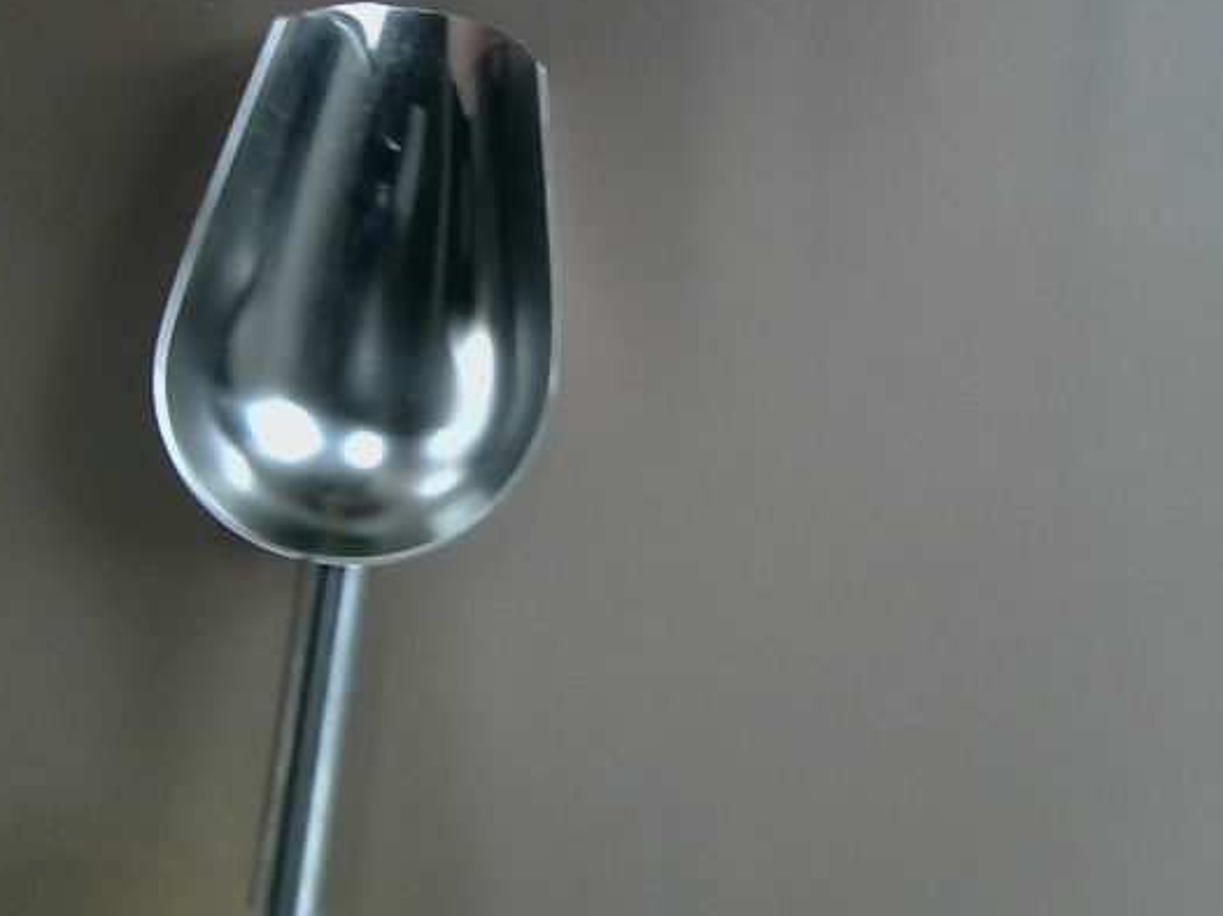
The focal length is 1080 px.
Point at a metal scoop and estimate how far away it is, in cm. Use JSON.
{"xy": [355, 346], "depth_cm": 28.6}
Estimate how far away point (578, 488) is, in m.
0.324
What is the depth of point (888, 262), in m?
0.322
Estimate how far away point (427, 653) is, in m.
0.327
